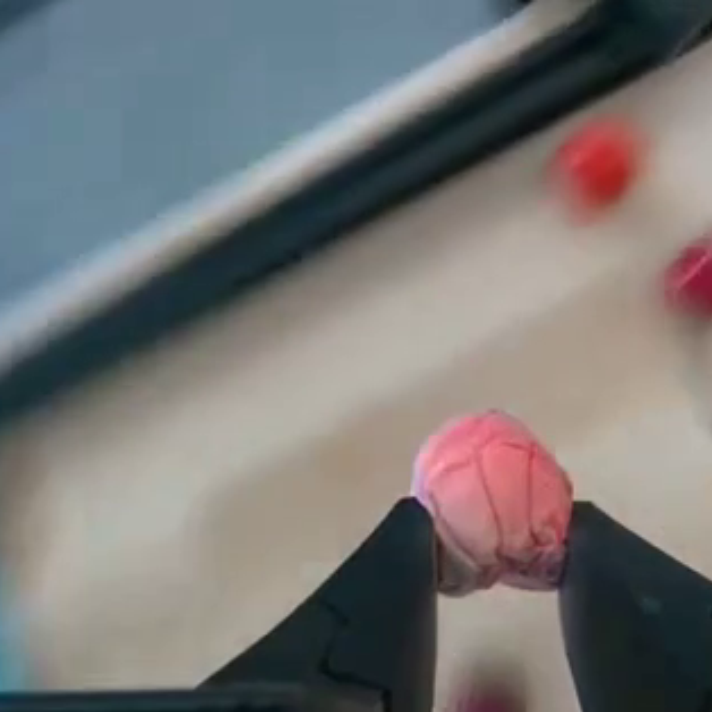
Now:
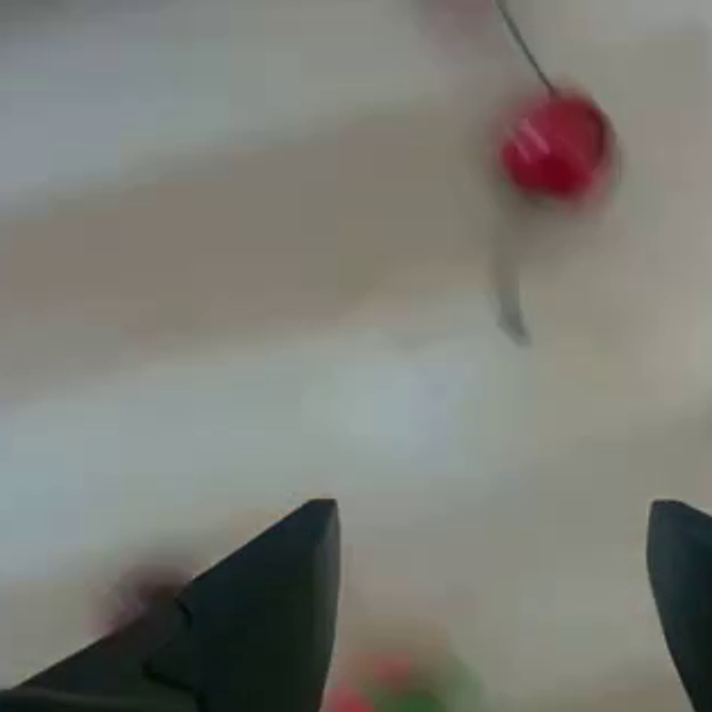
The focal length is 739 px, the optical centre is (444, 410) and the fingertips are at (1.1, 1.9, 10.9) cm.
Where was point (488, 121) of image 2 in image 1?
[660, 273]
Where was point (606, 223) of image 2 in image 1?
out of view
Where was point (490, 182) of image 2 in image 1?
[671, 314]
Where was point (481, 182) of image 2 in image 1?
[664, 316]
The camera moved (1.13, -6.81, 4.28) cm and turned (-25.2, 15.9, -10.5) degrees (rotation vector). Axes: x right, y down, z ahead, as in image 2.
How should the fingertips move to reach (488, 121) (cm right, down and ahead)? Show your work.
Match in image 1: (660, 273)
Lens distortion: small
Without the rotation = (660, 273) rotated by (25.2, -15.9, 10.5) degrees = (524, -70)
Disparity in y = -70 - 121 = -191 px
Pixels from centre = -70 - 410 = -480 px
Depth = (focal length * move down - pixels from centre * move ahead) / disparity = (739 * (-6.81) - (-480) * 4.28) / (-191) = (-5032.59 - (-2054.4)) / (-191) = -2978.19 / (-191) = 15.6 cm
Right of the camera = (x - centre x) * depth / focal length = (488 - 444) * 15.6 / 739 = 0.9 cm
Down from the camera = (y - centre y) * depth / focal length = (121 - 410) * 15.6 / 739 = -6.1 cm
Offset = (right, down, depth) - fingertips = (0.9, -6.1, 15.6) - (1.1, 1.9, 10.9) = (-0.2, -8.0, 4.7) cm
Between the fingers? no
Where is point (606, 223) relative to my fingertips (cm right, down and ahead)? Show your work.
Match in image 1: out of view, so can't triangulate
Estimated depth: about 17.1 cm
Right of the camera = (x - centre x) * depth / focal length = (606 - 444) * 17.1 / 739 = 3.7 cm
Down from the camera = (y - centre y) * depth / focal length = (223 - 410) * 17.1 / 739 = -4.3 cm
Offset = (right, down, depth) - fingertips = (3.7, -4.3, 17.1) - (1.1, 1.9, 10.9) = (2.6, -6.2, 6.2) cm
Between the fingers? no
